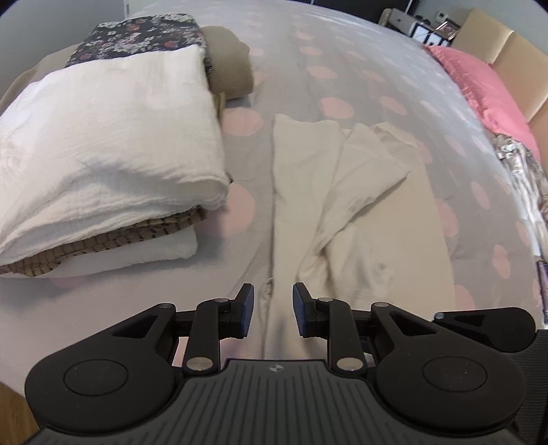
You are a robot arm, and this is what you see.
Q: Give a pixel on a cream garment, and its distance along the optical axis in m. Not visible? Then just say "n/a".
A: 345,191, 0.296 m
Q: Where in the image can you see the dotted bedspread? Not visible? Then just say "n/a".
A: 342,69
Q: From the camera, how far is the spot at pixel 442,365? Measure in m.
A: 0.053 m, roughly.
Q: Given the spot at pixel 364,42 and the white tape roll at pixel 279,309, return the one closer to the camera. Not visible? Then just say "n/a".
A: n/a
